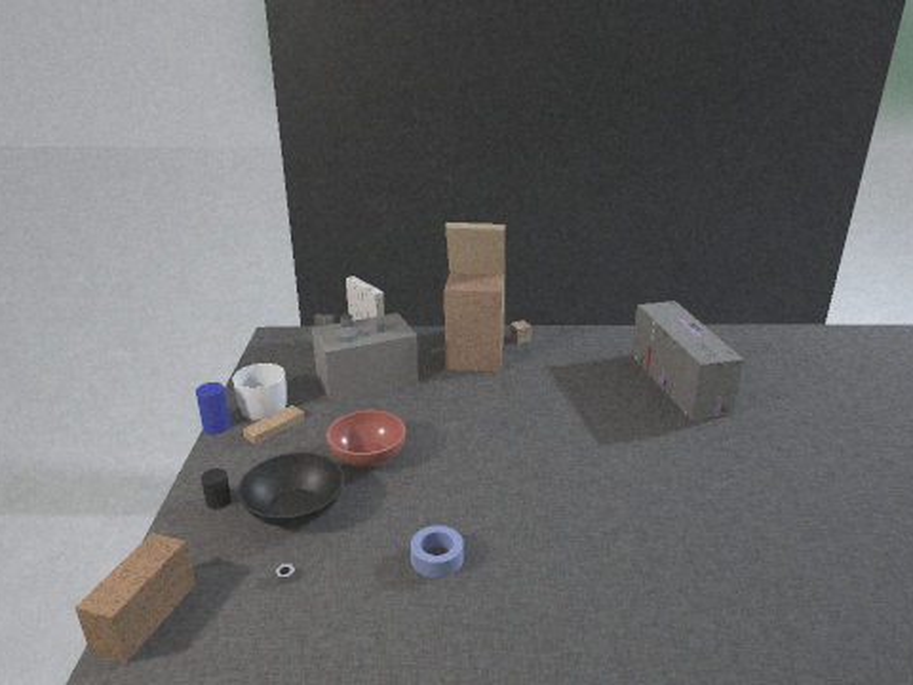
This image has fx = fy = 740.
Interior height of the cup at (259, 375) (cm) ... 4.5 centimeters
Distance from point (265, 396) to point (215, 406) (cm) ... 5.9 centimeters
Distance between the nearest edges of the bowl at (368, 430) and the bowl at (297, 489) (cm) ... 1.5 centimeters
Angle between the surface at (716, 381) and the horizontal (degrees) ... 90°
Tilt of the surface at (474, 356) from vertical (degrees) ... 0°
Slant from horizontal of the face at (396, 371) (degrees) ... 90°
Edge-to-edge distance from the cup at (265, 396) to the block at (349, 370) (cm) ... 5.1 centimeters
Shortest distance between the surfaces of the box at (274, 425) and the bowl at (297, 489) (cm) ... 8.5 centimeters
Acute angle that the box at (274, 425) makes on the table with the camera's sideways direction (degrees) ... 48°
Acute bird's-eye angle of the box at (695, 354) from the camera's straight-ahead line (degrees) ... 12°
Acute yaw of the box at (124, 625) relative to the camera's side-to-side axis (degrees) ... 71°
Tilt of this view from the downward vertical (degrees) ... 63°
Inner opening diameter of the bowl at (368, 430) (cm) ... 8.3 centimeters
